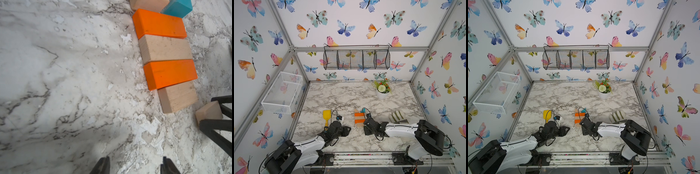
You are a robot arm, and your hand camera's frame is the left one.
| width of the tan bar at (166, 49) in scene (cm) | 3.0 |
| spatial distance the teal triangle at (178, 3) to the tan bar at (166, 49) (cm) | 6.6 |
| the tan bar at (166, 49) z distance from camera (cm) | 15.8 |
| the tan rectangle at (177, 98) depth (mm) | 154 |
